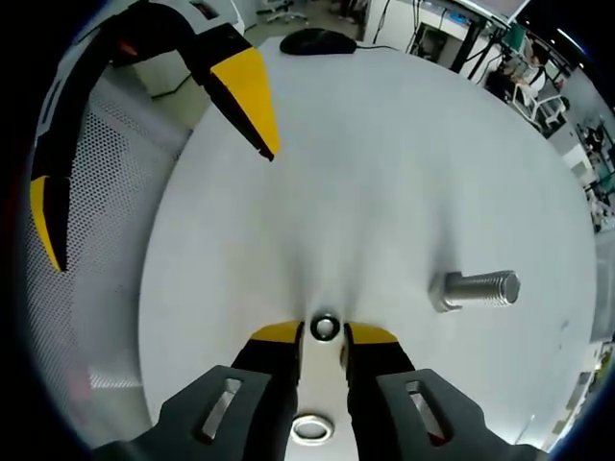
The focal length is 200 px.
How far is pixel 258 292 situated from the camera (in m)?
0.127

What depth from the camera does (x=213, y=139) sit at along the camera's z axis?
0.532 feet

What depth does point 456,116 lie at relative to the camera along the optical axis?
0.183m

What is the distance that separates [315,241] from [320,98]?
0.150m

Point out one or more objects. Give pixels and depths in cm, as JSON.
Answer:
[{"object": "upright bolt", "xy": [476, 289], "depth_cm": 8.5}, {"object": "table", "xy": [384, 144], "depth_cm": 16.1}, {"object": "small washer", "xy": [326, 327], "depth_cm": 12.1}]

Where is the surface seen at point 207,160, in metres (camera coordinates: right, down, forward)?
(-0.097, -0.065, 0.155)

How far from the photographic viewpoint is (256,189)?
0.482 ft

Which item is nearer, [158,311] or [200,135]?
[158,311]

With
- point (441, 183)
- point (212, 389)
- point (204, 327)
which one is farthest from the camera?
point (441, 183)

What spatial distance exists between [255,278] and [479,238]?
0.618 feet

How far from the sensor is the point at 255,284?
0.422ft

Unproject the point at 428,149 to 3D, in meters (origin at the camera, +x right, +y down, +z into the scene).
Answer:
(0.108, -0.081, 0.162)

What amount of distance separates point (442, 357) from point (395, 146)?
182 millimetres

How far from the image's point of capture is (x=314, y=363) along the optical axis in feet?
0.377

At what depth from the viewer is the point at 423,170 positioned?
0.155 metres

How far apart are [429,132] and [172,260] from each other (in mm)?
266

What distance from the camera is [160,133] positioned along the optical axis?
0.452 ft

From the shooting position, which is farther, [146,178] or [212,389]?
[146,178]
